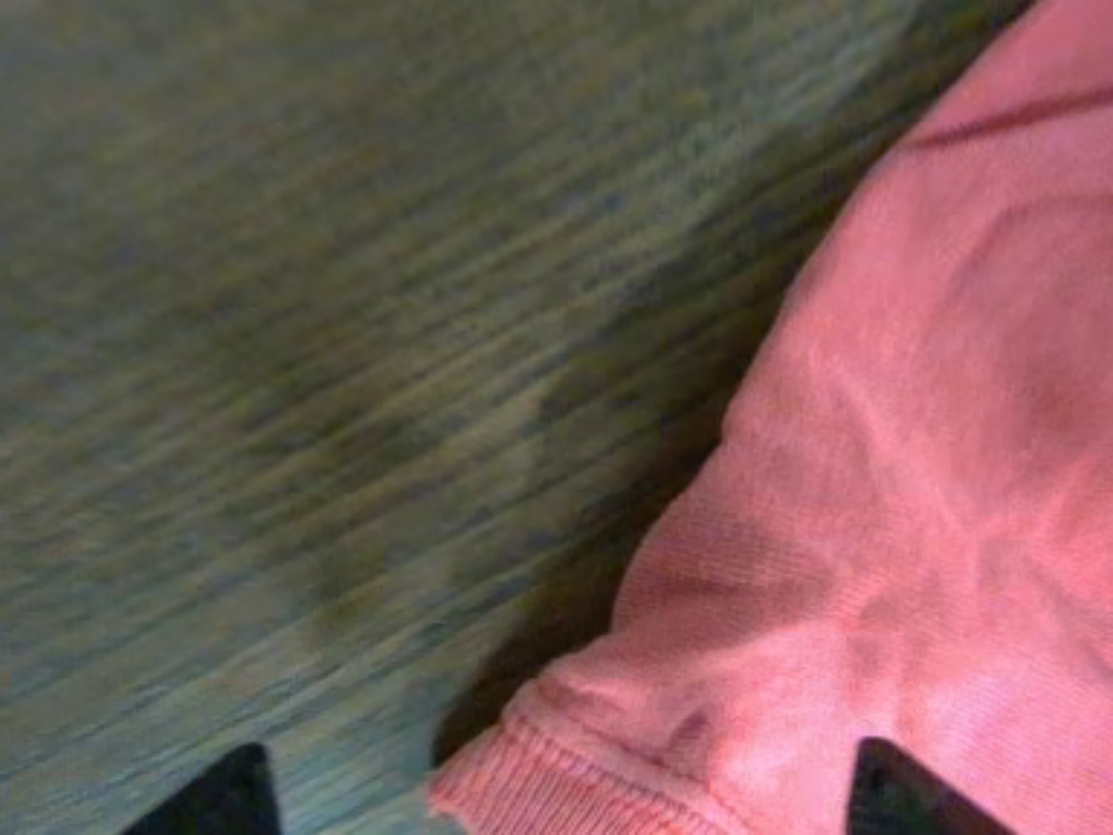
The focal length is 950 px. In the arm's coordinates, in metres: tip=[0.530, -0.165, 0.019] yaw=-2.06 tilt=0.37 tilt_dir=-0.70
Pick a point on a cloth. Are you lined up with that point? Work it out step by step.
Cloth: at (1073, 543)
Going straight down, the gripper lands at: (552, 736)
Offset right in the image ≈ 0.067 m
Offset up in the image ≈ 0.021 m
Image right, in the arm's axes = (cos(yaw), sin(yaw)) = (cos(-2.06), sin(-2.06)) = (-0.470, -0.883)
Image up, in the arm's axes = (-sin(yaw), cos(yaw)) = (0.883, -0.470)
Move = offset right × image right + offset up × image up = 0.067 × (-0.470, -0.883) + 0.021 × (0.883, -0.470) = (-0.013, -0.069) m
Target = tip + move = (0.530, -0.165) + (-0.013, -0.069) = (0.517, -0.234) m
Length of the move = √((-0.013)² + (-0.069)²) = 0.070 m
Lined up (within 0.02 m)? 0.070 ≥ 0.02, so no
